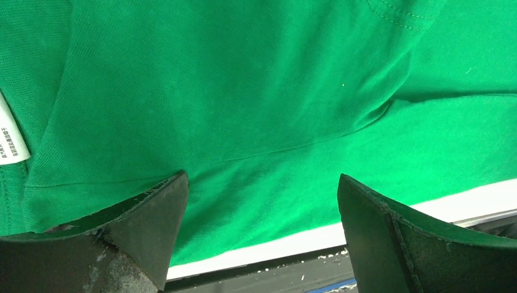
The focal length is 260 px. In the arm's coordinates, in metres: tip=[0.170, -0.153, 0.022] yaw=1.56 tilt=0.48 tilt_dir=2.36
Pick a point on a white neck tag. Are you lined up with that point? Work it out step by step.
White neck tag: at (12, 137)
Spot straight below the gripper: (253, 166)
Gap right in the picture ≈ -0.104 m
Gap up in the picture ≈ 0.040 m
Picture right, in the arm's axes = (cos(yaw), sin(yaw)) = (cos(1.56), sin(1.56)) = (0.011, 1.000)
Picture up, in the arm's axes = (-sin(yaw), cos(yaw)) = (-1.000, 0.011)
Move = gap right × picture right + gap up × picture up = -0.104 × (0.011, 1.000) + 0.040 × (-1.000, 0.011) = (-0.041, -0.104) m
New position = tip + move = (0.170, -0.153) + (-0.041, -0.104) = (0.129, -0.257) m
Length of the move = √((-0.041)² + (-0.104)²) = 0.112 m
Lined up (within 0.02 m)? 0.112 ≥ 0.02, so no
